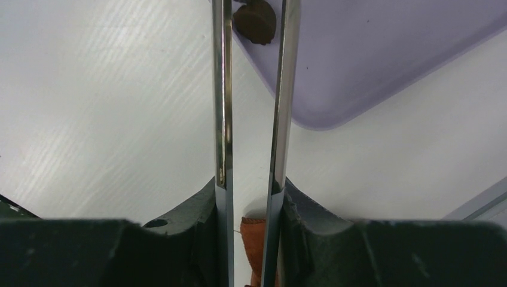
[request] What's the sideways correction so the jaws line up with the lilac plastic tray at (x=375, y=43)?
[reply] right by 0.092 m
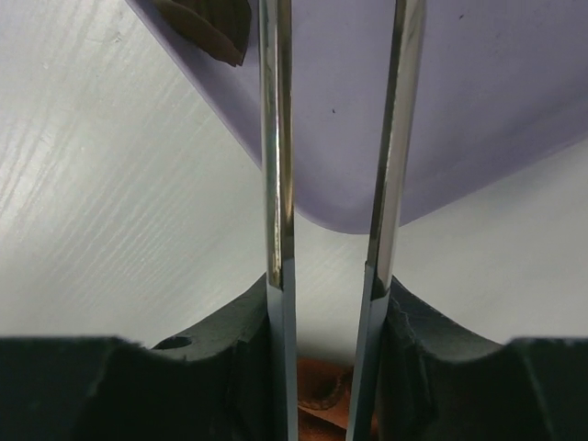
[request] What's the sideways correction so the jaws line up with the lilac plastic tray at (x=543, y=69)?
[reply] right by 0.073 m
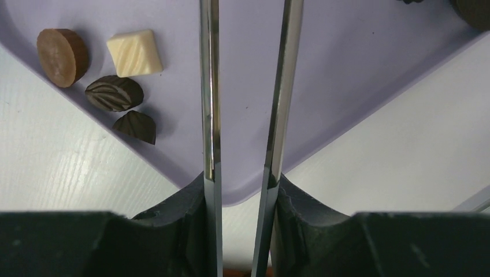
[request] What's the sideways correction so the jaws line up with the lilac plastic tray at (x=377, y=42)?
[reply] right by 0.083 m
